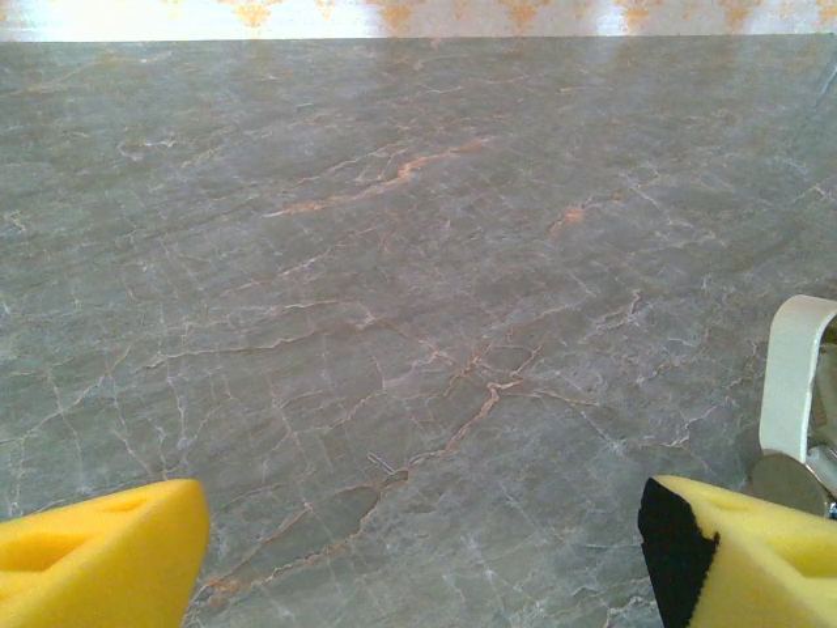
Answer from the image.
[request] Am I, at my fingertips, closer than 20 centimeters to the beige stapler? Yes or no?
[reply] yes
